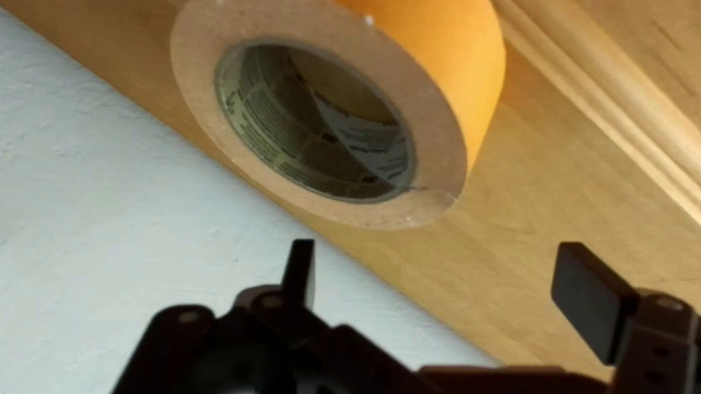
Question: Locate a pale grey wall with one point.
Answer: x=103, y=247

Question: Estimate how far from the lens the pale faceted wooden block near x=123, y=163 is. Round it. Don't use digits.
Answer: Not in view.

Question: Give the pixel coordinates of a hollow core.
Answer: x=267, y=136

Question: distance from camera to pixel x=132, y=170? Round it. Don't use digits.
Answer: Thirteen inches.

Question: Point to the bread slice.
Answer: No bread slice in this image.

